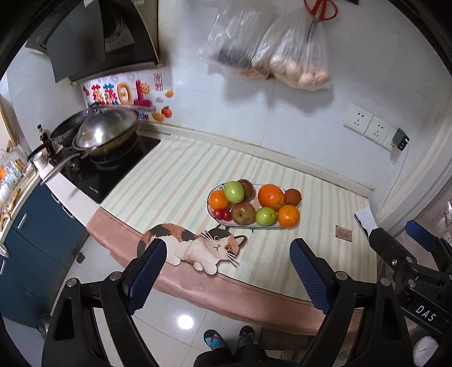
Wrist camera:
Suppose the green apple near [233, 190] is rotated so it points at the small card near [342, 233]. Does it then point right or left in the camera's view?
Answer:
right
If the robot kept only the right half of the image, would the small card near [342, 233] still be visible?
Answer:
yes
